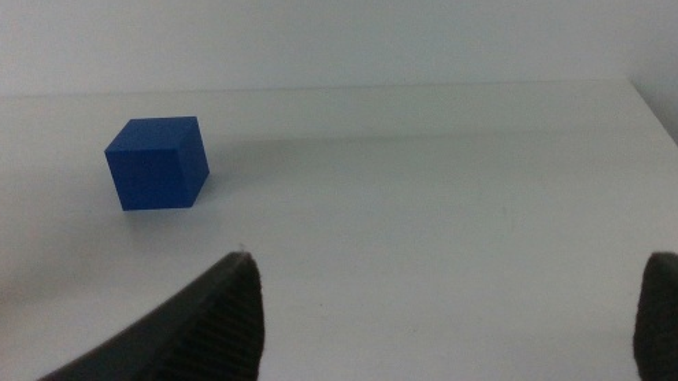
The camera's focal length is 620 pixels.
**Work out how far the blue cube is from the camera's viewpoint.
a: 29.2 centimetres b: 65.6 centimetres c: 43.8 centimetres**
c: 43.8 centimetres

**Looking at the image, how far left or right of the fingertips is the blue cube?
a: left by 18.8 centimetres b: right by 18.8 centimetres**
a: left by 18.8 centimetres

